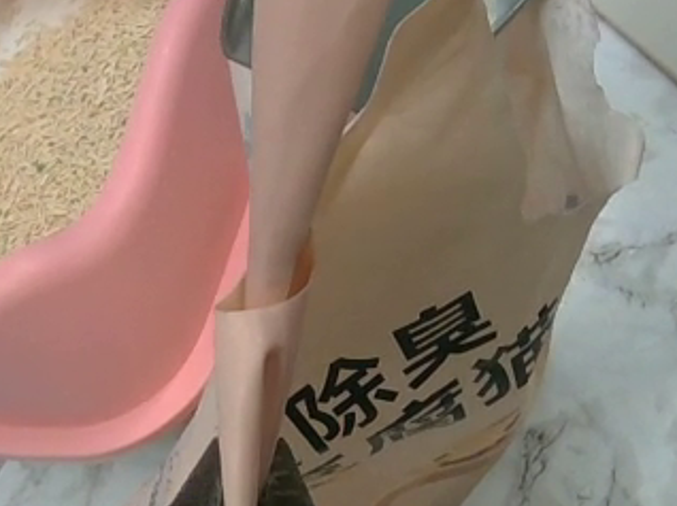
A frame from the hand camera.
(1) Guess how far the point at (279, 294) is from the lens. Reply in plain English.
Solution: The depth of the point at (279, 294) is 10 cm.
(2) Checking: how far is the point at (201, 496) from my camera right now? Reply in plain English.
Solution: Looking through the camera, the point at (201, 496) is about 11 cm away.
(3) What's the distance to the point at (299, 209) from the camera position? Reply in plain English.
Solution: The distance between the lens and the point at (299, 209) is 10 cm.
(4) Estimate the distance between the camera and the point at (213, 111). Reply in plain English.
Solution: The distance between the lens and the point at (213, 111) is 31 cm.
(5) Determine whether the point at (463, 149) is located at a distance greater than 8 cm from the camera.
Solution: Yes
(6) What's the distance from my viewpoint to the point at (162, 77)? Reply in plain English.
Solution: Along the camera's viewing axis, the point at (162, 77) is 29 cm out.
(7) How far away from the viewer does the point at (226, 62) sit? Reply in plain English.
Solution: The camera sees the point at (226, 62) at a depth of 32 cm.
